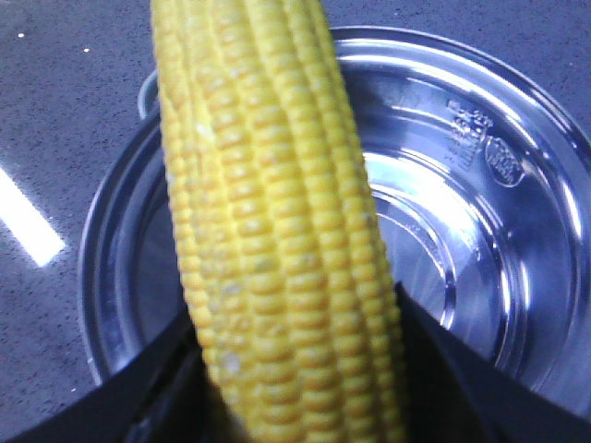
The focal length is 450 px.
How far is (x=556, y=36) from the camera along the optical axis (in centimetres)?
41.8

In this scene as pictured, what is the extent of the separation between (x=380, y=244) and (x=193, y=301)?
4.3 cm

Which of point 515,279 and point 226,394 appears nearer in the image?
point 226,394

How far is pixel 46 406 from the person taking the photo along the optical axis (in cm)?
31.3

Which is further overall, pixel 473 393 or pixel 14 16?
pixel 14 16

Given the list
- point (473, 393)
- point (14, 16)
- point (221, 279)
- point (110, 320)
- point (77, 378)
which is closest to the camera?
point (473, 393)

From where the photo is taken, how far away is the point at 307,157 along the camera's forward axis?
0.309 ft

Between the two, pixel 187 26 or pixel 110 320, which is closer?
pixel 187 26

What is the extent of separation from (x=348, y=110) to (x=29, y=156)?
15.99 inches

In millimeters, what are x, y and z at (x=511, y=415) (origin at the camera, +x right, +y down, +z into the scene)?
(31, 29, 65)

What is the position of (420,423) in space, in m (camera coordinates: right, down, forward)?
(0.018, 0.030, 0.065)

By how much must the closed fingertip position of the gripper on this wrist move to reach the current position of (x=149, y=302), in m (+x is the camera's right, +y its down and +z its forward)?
(-0.071, 0.011, 0.099)

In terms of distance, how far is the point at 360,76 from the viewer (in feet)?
0.881

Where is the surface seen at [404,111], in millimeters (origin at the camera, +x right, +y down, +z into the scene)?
(68, -60, 276)

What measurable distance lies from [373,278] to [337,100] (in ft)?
0.131

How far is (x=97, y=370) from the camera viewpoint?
185 millimetres

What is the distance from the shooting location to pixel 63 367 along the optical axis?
1.066 feet

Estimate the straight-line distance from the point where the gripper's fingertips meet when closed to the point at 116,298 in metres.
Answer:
0.121

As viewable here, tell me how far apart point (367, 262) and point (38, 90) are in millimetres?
472

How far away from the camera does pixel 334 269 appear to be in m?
0.092

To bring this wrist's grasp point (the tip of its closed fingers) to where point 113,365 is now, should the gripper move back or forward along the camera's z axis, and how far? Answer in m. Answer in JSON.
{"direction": "forward", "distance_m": 0.070}

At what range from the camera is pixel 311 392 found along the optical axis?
0.086 metres

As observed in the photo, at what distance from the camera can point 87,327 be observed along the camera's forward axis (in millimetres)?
195

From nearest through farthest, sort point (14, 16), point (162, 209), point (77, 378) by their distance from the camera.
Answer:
point (162, 209)
point (77, 378)
point (14, 16)

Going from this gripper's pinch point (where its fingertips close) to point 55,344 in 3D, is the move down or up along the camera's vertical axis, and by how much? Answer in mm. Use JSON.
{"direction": "down", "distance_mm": 66}

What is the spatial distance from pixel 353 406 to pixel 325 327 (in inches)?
0.60
